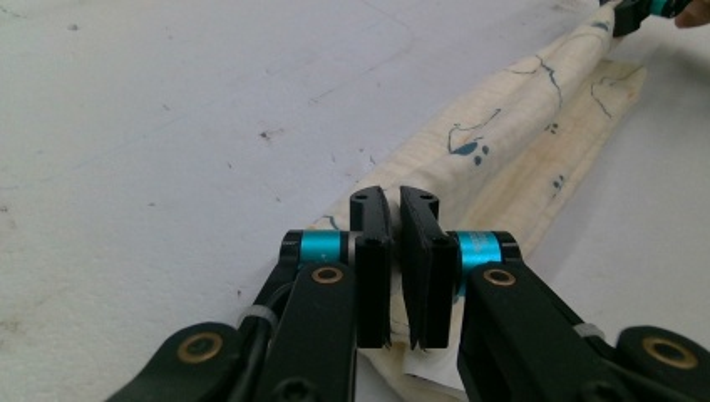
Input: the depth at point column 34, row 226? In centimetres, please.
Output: Maybe 14.6 cm.
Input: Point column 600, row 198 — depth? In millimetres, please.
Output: Approximately 201 mm.
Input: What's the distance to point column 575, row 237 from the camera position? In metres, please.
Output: Roughly 0.182 m.
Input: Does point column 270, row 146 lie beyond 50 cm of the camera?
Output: no
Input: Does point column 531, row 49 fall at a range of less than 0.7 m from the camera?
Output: yes
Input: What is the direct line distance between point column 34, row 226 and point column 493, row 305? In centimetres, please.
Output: Best guess: 17.5 cm.
